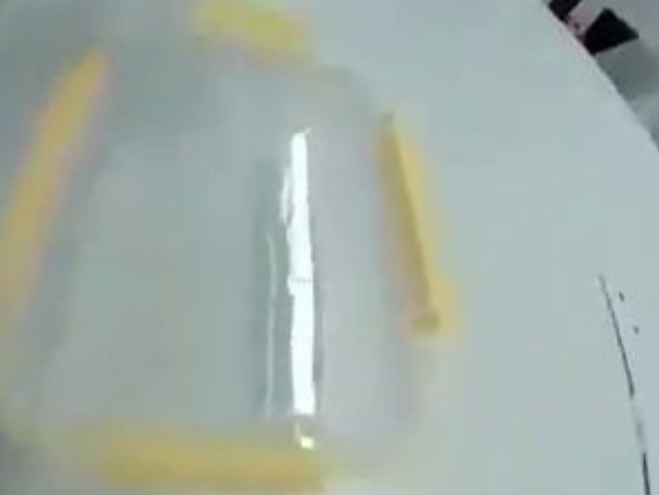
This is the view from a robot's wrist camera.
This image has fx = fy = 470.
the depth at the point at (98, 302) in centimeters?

19.2 cm

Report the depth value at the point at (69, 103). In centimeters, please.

25.6 cm

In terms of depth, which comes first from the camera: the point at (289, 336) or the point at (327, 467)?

the point at (327, 467)

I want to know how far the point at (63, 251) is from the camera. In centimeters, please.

19.9 cm

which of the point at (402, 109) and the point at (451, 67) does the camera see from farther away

the point at (451, 67)

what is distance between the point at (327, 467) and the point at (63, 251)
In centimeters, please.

16.1 cm

